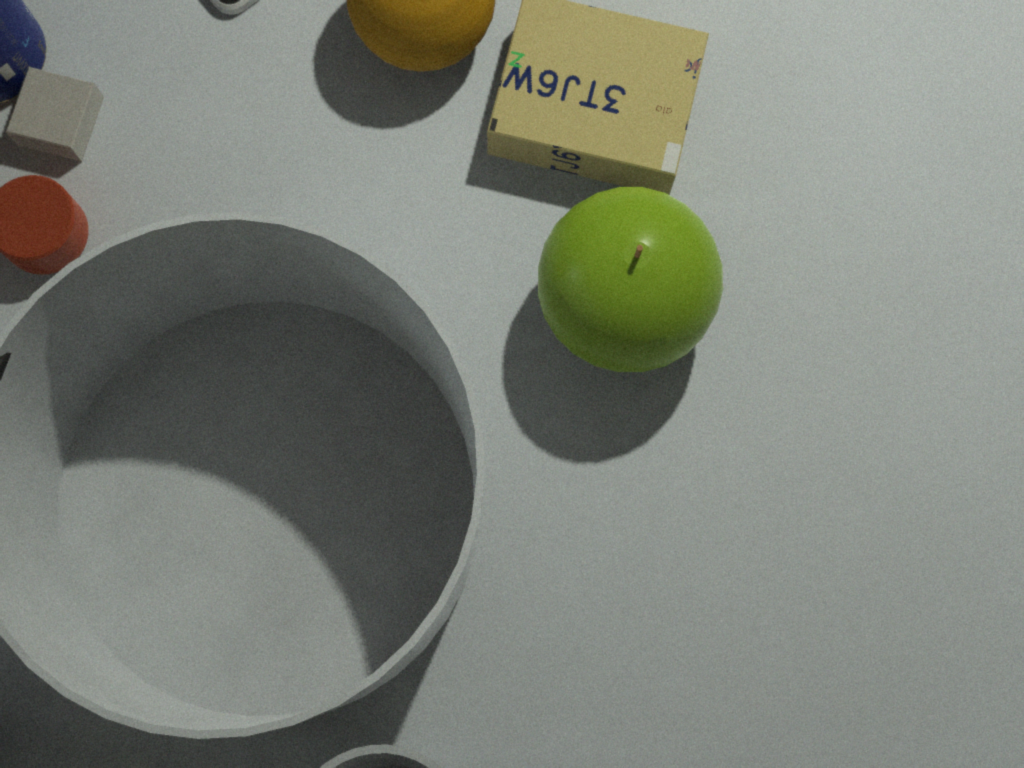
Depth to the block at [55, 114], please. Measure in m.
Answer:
0.673 metres
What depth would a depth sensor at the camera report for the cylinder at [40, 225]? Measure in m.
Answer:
0.654 metres
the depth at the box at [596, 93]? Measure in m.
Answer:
0.664 metres
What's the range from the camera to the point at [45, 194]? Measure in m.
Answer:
0.657 metres
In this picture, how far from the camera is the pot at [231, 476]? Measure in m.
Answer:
0.652 metres
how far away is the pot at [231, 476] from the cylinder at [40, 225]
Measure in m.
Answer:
0.144 metres
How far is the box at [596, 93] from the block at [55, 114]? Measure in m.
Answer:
0.253 metres
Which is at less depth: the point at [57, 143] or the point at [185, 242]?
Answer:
the point at [185, 242]
